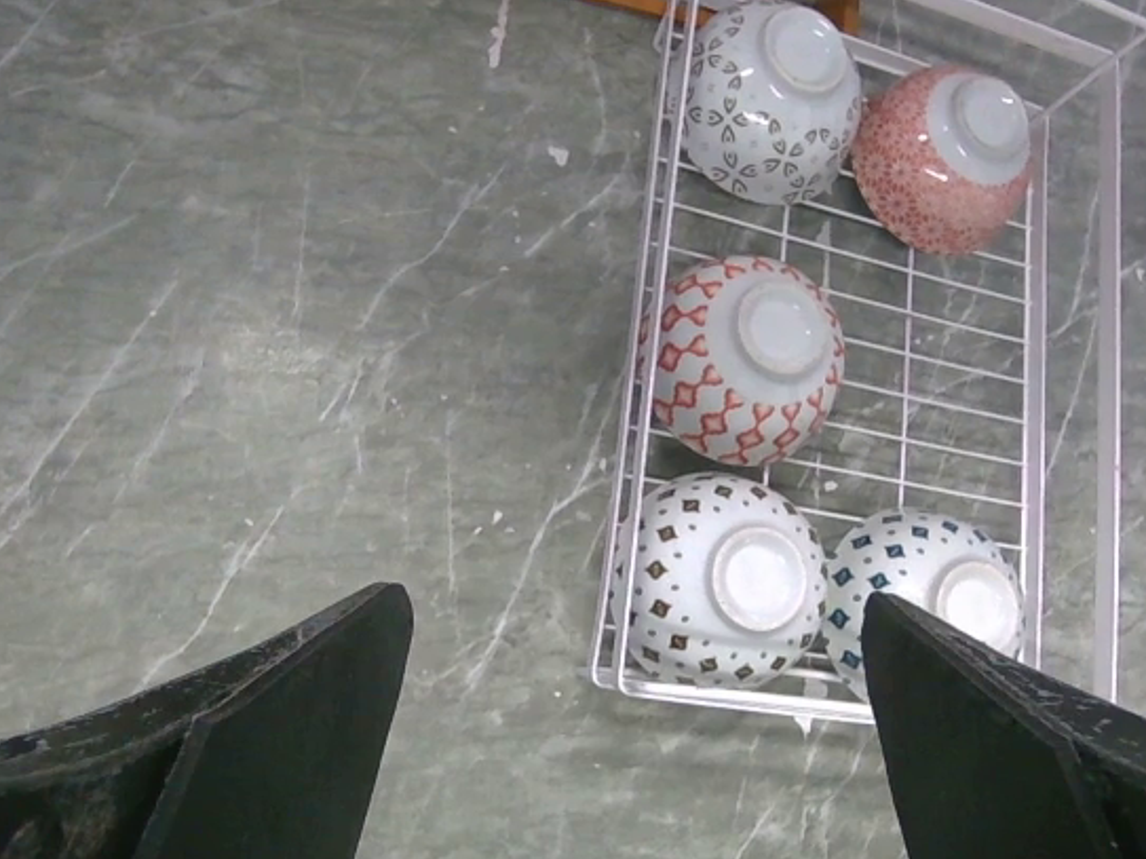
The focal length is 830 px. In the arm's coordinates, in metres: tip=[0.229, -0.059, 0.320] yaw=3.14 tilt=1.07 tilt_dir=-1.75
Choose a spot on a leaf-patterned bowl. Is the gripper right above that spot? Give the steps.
Leaf-patterned bowl: at (775, 85)
Going straight down, the gripper lands at: (474, 632)
Error right in the image ≈ 0.134 m
Error up in the image ≈ 0.279 m
Image right, in the arm's axes = (cos(yaw), sin(yaw)) = (cos(3.14), sin(3.14)) = (-1.000, 0.002)
Image up, in the arm's axes = (-sin(yaw), cos(yaw)) = (-0.002, -1.000)
Move = error right × image right + error up × image up = 0.134 × (-1.000, 0.002) + 0.279 × (-0.002, -1.000) = (-0.135, -0.279) m
Goal = tip + move = (0.229, -0.059) + (-0.135, -0.279) = (0.094, -0.338) m
Distance to move = √((-0.135)² + (-0.279)²) = 0.310 m
Lined up (within 0.02 m)? 0.310 ≥ 0.02, so no
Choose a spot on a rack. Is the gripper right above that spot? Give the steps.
Rack: at (933, 427)
Going straight down, the gripper lands at: (474, 632)
Error right in the image ≈ 0.291 m
Error up in the image ≈ 0.133 m
Image right, in the arm's axes = (cos(yaw), sin(yaw)) = (cos(3.14), sin(3.14)) = (-1.000, 0.002)
Image up, in the arm's axes = (-sin(yaw), cos(yaw)) = (-0.002, -1.000)
Move = error right × image right + error up × image up = 0.291 × (-1.000, 0.002) + 0.133 × (-0.002, -1.000) = (-0.291, -0.132) m
Goal = tip + move = (0.229, -0.059) + (-0.291, -0.132) = (-0.062, -0.191) m
Distance to move = √((-0.291)² + (-0.132)²) = 0.320 m
Lined up (within 0.02 m)? 0.320 ≥ 0.02, so no
